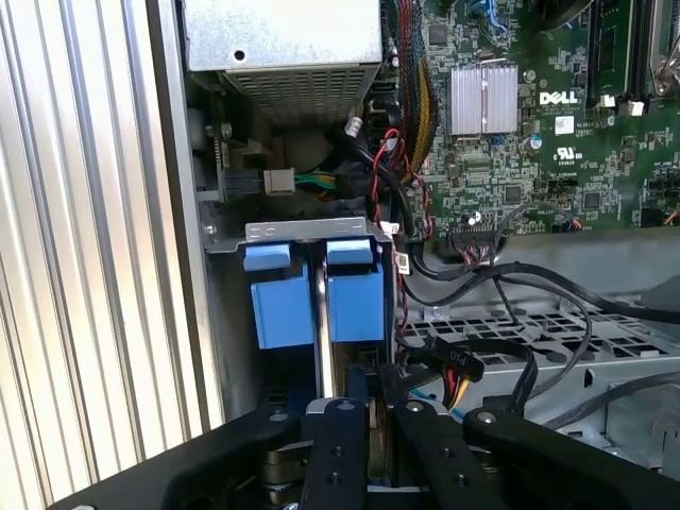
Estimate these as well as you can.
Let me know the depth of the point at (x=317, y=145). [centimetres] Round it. 28
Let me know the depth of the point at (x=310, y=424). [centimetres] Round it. 11
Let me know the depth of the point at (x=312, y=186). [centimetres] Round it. 22
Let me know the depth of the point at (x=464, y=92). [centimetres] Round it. 27
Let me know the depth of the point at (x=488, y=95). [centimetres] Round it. 28
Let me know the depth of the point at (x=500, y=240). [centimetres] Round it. 31
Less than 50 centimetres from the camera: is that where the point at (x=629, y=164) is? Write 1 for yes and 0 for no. 1
